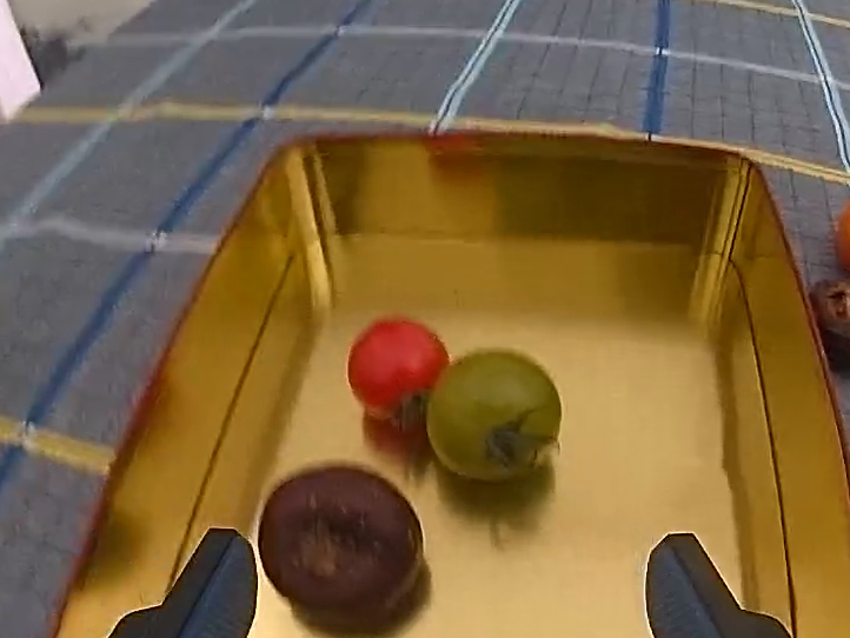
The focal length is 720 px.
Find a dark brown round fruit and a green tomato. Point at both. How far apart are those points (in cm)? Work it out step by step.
Dark brown round fruit: pixel (343, 551), depth: about 17.4 cm
Green tomato: pixel (493, 416), depth: about 19.2 cm
Difference across the image: about 5.0 cm
Depth difference = 19.2 - 17.4 = 1.8 cm
Distance = sqrt(difference across the image^2 + depth difference^2) = sqrt(5.0^2 + 1.8^2) = 5.3 cm
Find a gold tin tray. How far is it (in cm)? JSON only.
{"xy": [799, 380], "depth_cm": 18.8}
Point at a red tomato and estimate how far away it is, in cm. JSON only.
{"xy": [396, 365], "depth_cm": 21.3}
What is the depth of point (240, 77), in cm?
40.8
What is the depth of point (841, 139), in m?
0.328
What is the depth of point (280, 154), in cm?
25.0
